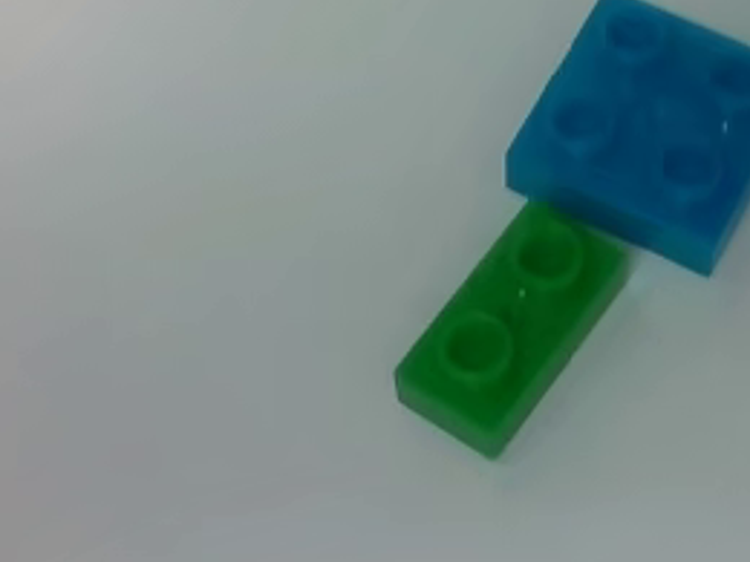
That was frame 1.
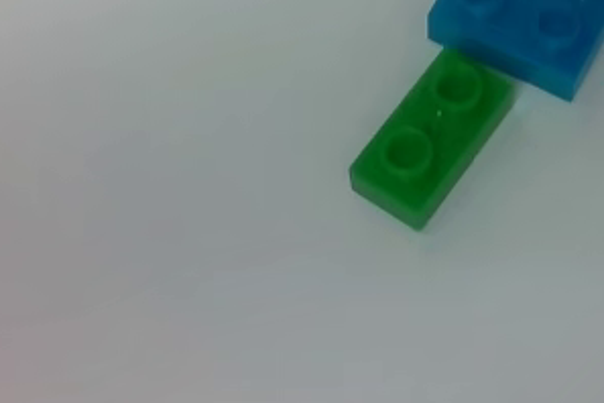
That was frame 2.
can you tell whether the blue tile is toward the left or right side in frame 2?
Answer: Right.
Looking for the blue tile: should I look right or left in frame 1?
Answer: Right.
